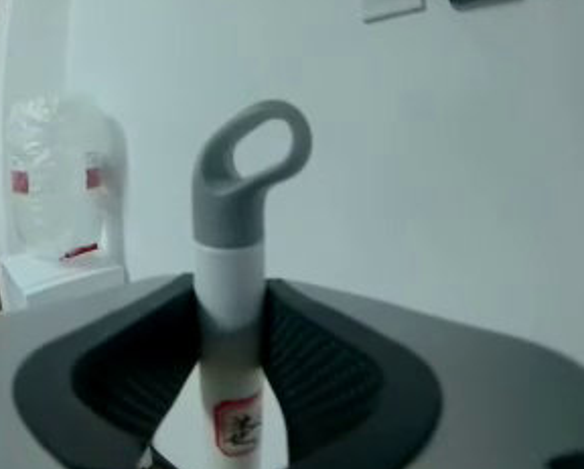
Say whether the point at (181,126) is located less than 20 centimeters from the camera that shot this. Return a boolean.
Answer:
False
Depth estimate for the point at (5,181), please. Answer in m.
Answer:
Around 0.781 meters
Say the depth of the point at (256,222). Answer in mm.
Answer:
Around 98 millimeters
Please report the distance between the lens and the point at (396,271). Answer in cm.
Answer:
Around 44.2 centimeters
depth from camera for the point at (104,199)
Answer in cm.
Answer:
Around 78.5 centimeters
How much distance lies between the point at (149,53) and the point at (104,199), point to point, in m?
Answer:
Around 0.442 meters
